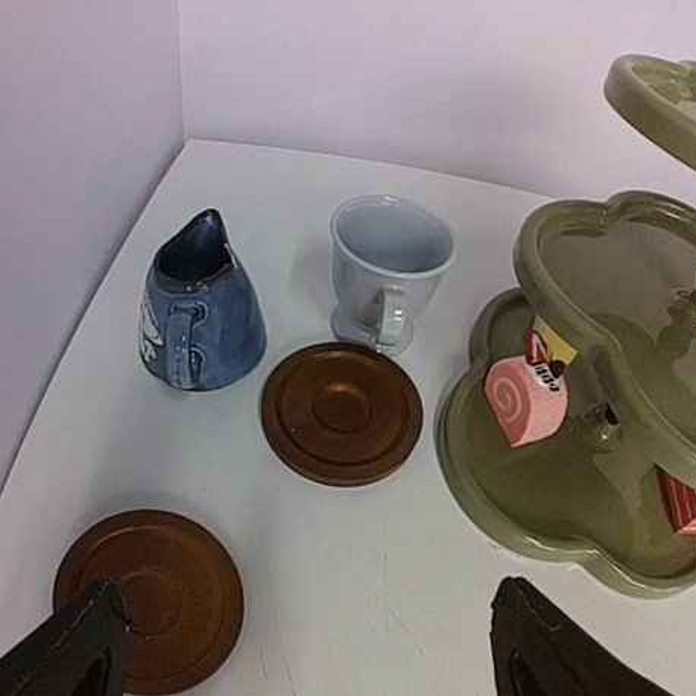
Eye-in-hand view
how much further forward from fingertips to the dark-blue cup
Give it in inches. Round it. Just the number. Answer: 9
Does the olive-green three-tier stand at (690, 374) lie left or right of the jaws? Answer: right
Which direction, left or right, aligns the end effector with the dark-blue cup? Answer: left
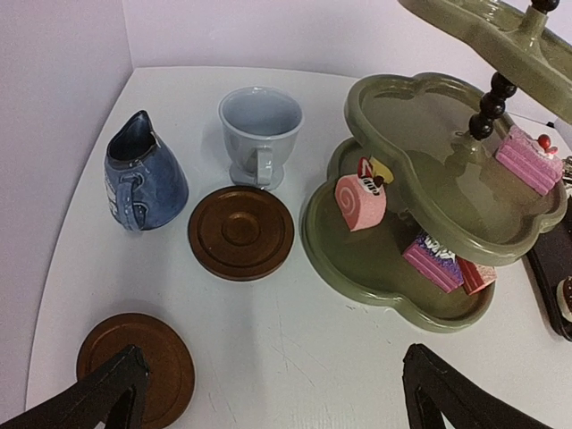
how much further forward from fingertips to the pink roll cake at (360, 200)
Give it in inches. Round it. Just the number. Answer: 8
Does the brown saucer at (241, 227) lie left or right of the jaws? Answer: left
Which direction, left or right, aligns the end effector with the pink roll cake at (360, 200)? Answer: right
